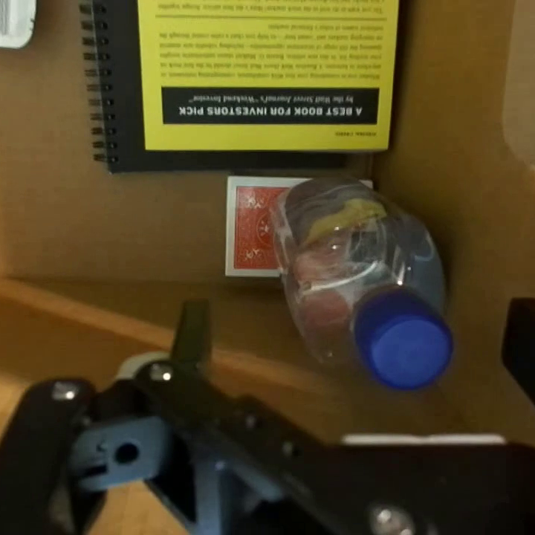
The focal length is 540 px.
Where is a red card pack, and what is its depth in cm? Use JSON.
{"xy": [252, 229], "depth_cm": 34.7}
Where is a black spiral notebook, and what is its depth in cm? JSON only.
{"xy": [127, 140], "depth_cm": 33.0}
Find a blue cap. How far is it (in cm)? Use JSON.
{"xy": [403, 338], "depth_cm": 17.5}
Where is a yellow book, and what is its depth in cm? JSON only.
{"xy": [268, 120], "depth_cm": 30.5}
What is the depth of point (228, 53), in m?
0.293
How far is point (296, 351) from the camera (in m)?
0.270
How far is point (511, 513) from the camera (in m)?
0.081
